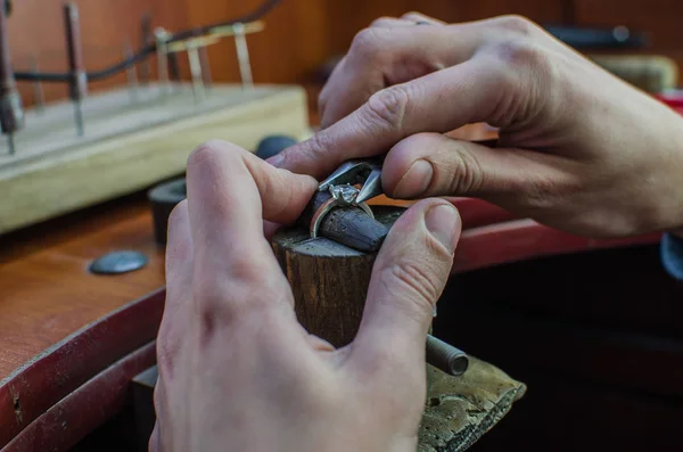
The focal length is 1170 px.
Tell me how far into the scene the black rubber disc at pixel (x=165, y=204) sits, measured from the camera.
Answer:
0.515 m.
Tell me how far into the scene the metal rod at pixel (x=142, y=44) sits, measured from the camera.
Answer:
0.755 m.
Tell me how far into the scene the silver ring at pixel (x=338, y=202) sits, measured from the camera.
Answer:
0.411 m.
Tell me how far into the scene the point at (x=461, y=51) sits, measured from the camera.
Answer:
0.486 m.
